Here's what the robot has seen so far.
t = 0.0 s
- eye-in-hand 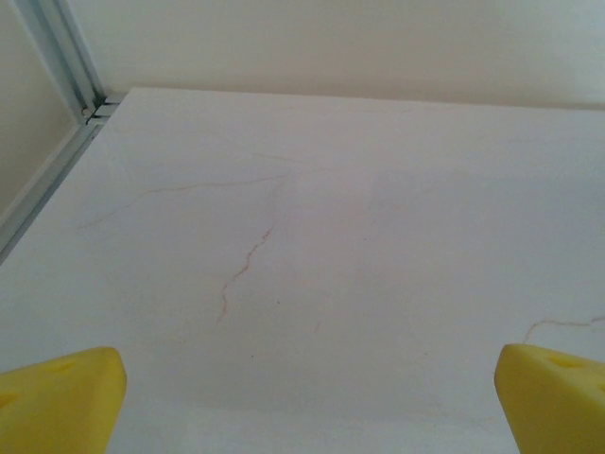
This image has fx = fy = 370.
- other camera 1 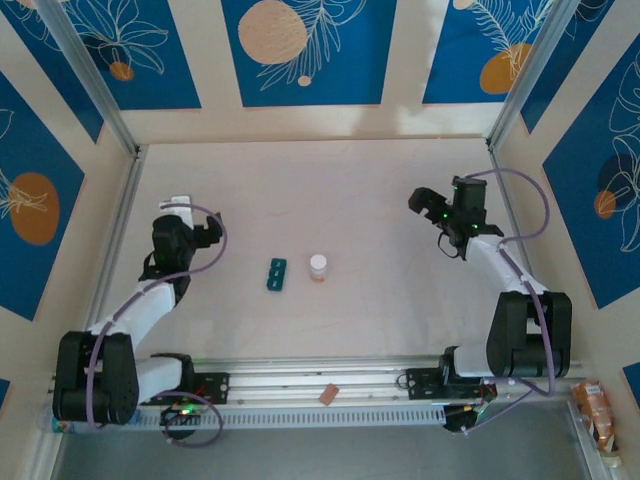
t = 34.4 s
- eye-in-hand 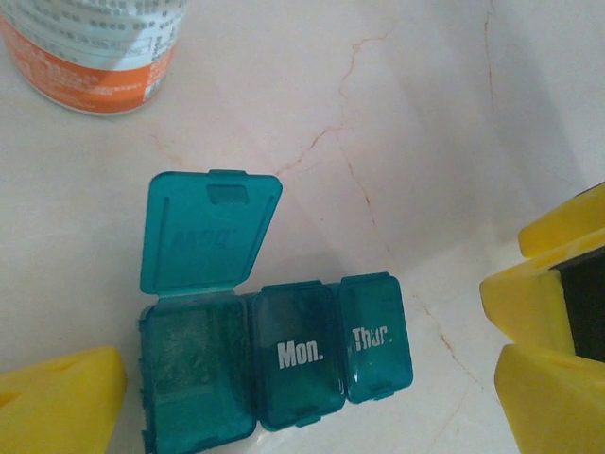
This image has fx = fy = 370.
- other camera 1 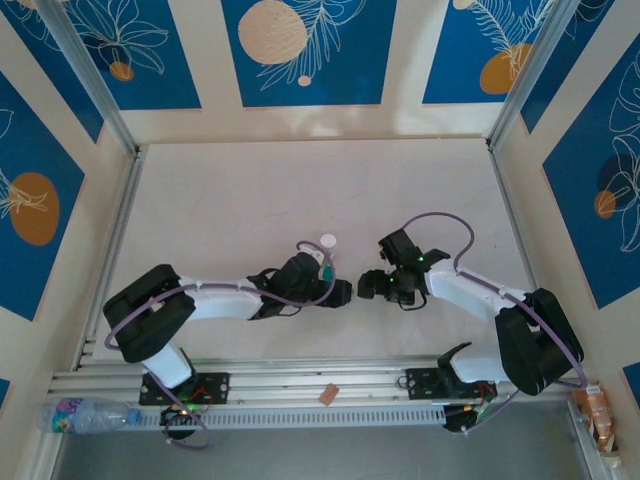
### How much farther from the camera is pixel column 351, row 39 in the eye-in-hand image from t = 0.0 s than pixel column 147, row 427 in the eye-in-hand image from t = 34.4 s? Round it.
0.33 meters

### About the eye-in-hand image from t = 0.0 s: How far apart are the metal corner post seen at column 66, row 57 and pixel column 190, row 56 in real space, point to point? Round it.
about 0.14 meters

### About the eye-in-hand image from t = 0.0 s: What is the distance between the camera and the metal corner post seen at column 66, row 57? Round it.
about 0.44 meters

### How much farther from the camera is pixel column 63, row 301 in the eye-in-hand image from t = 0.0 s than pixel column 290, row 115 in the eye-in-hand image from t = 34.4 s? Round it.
0.12 meters

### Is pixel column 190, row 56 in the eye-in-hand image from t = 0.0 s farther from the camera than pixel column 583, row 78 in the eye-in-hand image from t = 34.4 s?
yes

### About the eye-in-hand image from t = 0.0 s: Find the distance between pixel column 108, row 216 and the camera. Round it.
about 0.32 meters

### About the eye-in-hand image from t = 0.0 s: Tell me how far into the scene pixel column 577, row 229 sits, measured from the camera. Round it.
about 0.32 meters

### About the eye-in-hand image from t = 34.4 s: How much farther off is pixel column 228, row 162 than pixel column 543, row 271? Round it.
about 0.04 meters

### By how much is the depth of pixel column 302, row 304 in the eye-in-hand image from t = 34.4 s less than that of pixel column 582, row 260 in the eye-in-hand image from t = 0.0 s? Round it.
0.19 meters

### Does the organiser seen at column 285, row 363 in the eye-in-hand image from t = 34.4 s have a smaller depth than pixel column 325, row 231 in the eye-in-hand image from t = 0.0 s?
yes

